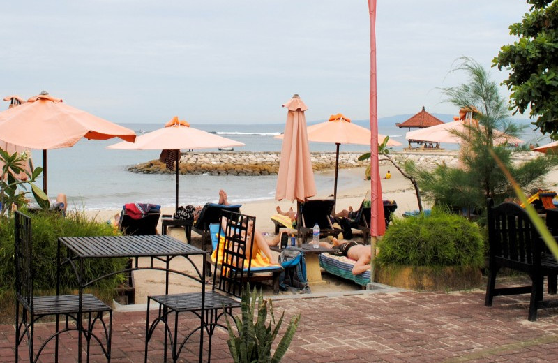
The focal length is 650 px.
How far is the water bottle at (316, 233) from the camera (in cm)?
832.8
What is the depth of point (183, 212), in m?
10.65
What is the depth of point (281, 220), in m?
11.81
